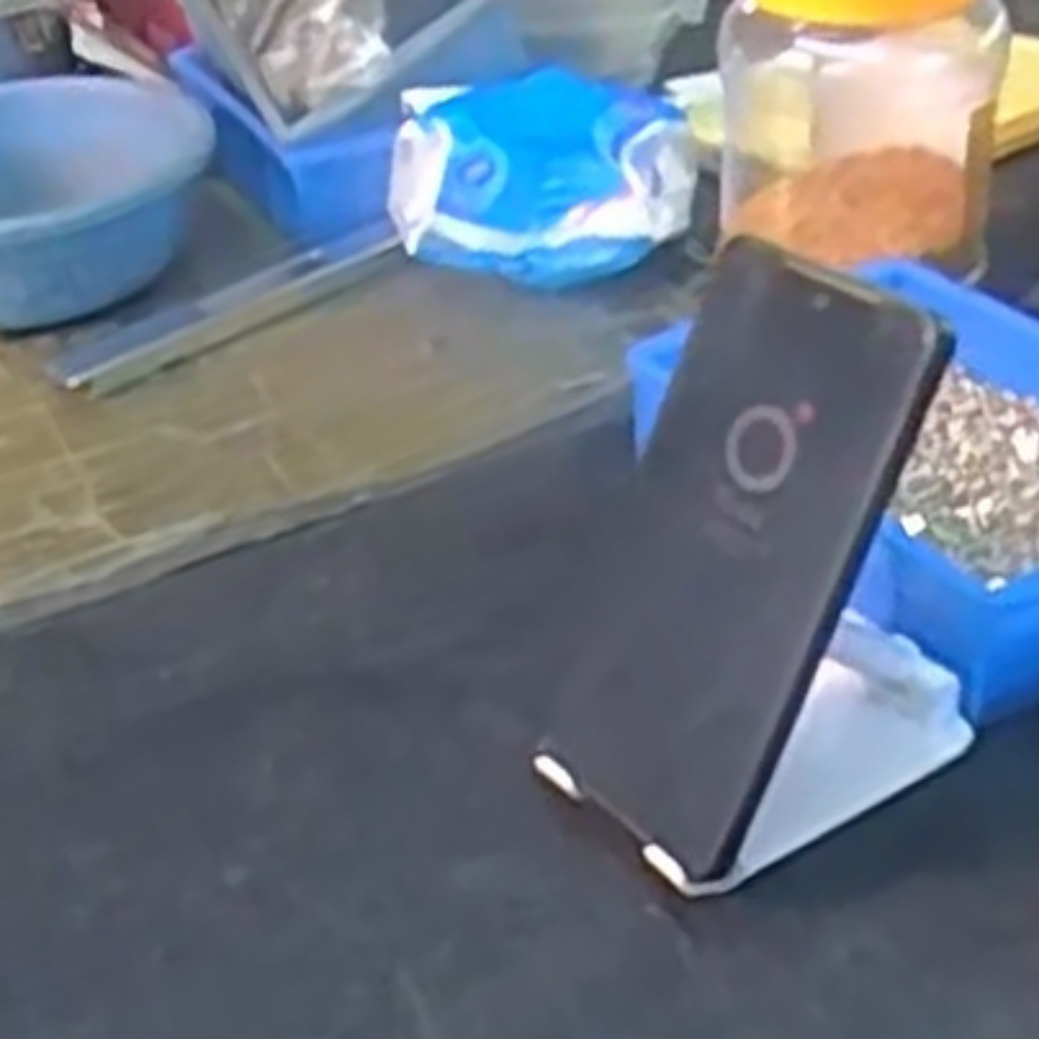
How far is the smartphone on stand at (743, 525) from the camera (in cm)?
49.8
